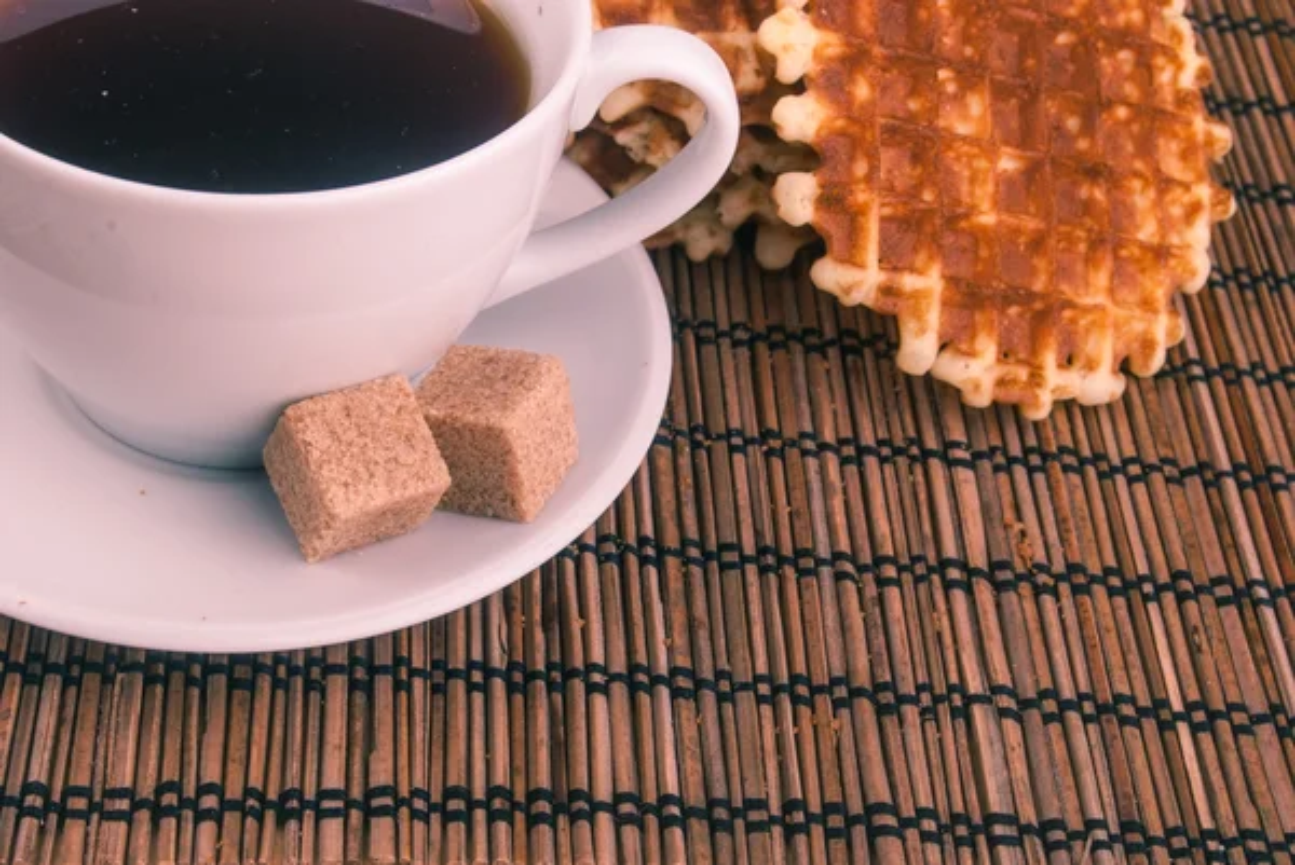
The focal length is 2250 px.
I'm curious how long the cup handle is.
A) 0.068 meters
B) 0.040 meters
B)
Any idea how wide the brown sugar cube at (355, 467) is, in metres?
0.018 meters
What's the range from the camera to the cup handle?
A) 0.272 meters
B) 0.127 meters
A)
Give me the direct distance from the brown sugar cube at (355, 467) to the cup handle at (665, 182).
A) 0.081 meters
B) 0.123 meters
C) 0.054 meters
C)
